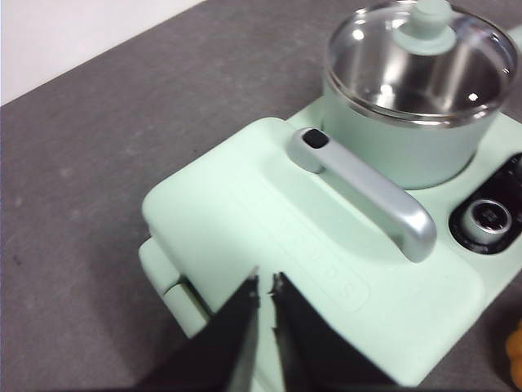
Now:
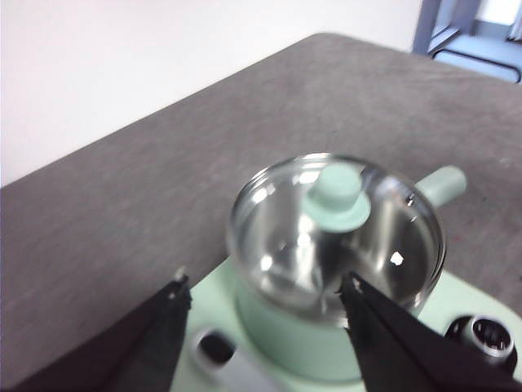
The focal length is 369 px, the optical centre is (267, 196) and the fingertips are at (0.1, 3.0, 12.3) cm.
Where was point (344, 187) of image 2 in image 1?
[437, 12]
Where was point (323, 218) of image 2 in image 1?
[413, 45]
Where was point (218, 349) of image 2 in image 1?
[317, 139]
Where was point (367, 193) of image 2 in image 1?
[452, 29]
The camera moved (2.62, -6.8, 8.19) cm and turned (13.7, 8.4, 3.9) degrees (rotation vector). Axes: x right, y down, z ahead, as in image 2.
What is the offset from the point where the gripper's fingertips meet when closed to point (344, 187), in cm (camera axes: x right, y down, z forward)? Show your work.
In image 1: (437, 12)
Lens distortion: small
Corrected for the turn = (437, 12) rotated by (-13.7, -8.4, -3.9) degrees = (356, 111)
Disparity in y = 111 - 187 = -76 px
Pixels from centre = 111 - 196 = -85 px
Depth = (focal length * move down - pixels from centre * move ahead) / disparity = (369 * (-6.8) - (-85) * 8.19) / (-76) = (-2509.2 - (-696.15)) / (-76) = -1813.05 / (-76) = 23.9 cm
Right of the camera = (x - centre x) * depth / focal length = (344 - 267) * 23.9 / 369 = 5.0 cm
Down from the camera = (y - centre y) * depth / focal length = (187 - 196) * 23.9 / 369 = -0.6 cm
From the fingertips = (right, down, depth) - fingertips = (5.0, -0.6, 23.9) - (0.1, 3.0, 12.3) = (4.9, -3.6, 11.6) cm
Between the fingers? no
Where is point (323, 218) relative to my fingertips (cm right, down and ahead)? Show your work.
In image 1: (413, 45)
Lens distortion: small
Corrected for the turn = (413, 45) rotated by (-13.7, -8.4, -3.9) degrees = (340, 138)
Disparity in y = 138 - 218 = -80 px
Pixels from centre = 138 - 196 = -58 px
Depth = (focal length * move down - pixels from centre * move ahead) / disparity = (369 * (-6.8) - (-58) * 8.19) / (-80) = (-2509.2 - (-475.02)) / (-80) = -2034.18 / (-80) = 25.4 cm
Right of the camera = (x - centre x) * depth / focal length = (323 - 267) * 25.4 / 369 = 3.9 cm
Down from the camera = (y - centre y) * depth / focal length = (218 - 196) * 25.4 / 369 = 1.5 cm
From the fingertips = (right, down, depth) - fingertips = (3.9, 1.5, 25.4) - (0.1, 3.0, 12.3) = (3.8, -1.5, 13.1) cm
Between the fingers? no
